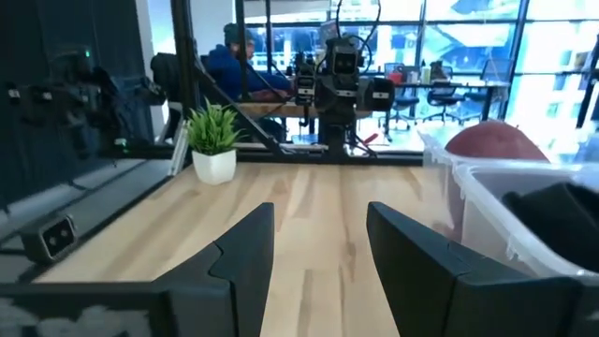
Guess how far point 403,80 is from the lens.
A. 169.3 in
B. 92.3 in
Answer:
A.
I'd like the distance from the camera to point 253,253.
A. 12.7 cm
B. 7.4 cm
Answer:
B.
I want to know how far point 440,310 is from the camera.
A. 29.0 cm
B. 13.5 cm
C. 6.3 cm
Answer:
C.
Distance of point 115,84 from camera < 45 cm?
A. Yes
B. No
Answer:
B.
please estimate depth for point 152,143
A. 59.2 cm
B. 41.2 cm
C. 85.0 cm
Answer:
C.
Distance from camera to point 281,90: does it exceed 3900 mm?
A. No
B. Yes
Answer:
A.
